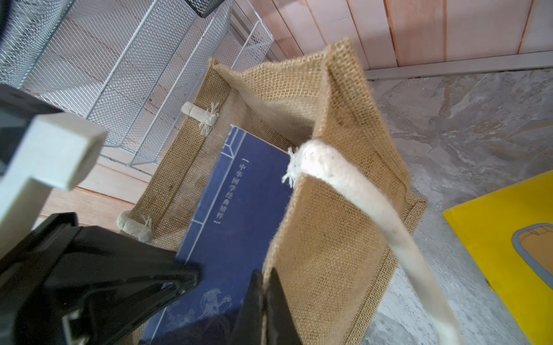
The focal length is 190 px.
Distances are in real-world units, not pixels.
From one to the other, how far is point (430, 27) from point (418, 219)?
269mm

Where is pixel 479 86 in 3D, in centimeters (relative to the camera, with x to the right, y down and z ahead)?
(27.2, -9.9, 24.4)

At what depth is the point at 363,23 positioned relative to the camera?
1.106 feet

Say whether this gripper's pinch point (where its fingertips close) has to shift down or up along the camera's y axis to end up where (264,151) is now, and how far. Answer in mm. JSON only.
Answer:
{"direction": "up", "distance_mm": 62}

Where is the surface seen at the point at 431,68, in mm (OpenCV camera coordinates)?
(255, -145, 296)

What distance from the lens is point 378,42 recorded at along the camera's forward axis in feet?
1.137

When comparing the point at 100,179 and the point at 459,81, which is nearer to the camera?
the point at 459,81

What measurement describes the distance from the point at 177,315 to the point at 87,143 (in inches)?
4.41

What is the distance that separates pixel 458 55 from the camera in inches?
11.38

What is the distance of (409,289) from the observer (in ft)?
0.713

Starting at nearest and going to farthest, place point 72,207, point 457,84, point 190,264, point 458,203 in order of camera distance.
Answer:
point 190,264
point 458,203
point 457,84
point 72,207

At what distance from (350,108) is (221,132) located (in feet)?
0.470

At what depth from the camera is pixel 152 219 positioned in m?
0.194

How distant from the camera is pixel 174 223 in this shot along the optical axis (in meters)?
0.203

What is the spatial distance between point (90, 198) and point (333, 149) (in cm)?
50.0

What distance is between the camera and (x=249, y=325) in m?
0.062

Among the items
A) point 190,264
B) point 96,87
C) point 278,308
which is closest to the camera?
point 278,308

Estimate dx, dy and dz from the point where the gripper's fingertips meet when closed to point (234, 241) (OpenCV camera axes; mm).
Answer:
(-22, -5, 37)

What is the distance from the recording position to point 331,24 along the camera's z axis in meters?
0.367

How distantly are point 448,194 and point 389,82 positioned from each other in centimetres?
19.7

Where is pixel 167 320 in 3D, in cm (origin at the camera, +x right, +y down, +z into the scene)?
(-6.4, 9.2, 12.6)

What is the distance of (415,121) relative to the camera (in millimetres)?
280

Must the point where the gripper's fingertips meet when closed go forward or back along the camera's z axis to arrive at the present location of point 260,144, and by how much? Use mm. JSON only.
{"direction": "forward", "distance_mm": 28}

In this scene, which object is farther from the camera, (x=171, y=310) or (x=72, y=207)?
(x=72, y=207)

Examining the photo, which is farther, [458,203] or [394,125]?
[394,125]

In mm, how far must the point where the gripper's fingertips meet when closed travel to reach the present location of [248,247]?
44

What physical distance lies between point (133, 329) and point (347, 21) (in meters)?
0.468
